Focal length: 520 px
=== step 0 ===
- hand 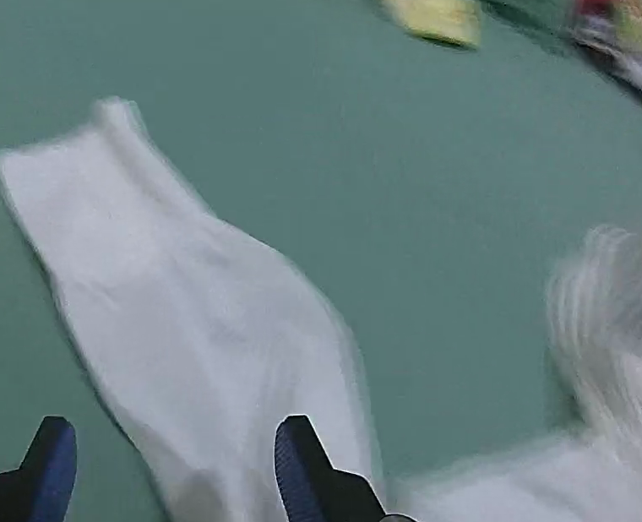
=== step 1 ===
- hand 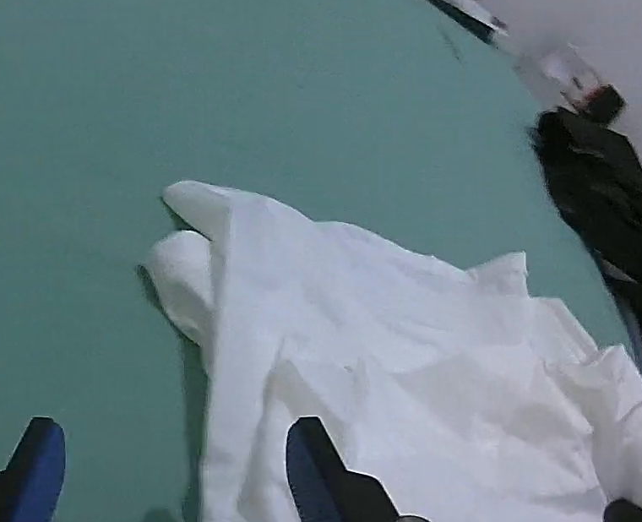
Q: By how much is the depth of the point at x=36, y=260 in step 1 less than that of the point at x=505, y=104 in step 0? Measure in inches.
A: 11.7 inches
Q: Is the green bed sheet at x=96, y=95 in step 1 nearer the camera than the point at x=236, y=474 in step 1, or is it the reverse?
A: the point at x=236, y=474 in step 1
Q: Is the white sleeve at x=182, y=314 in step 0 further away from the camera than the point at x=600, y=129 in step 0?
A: no
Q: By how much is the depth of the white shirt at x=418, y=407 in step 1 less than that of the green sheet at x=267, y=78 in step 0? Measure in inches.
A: 3.5 inches
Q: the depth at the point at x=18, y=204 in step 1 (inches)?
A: 7.5 inches
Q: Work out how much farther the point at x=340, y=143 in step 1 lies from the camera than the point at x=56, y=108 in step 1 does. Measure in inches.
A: 6.1 inches
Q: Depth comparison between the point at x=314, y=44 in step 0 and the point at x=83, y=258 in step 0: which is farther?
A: the point at x=314, y=44 in step 0
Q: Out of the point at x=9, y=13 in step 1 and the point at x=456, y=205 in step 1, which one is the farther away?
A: the point at x=456, y=205 in step 1
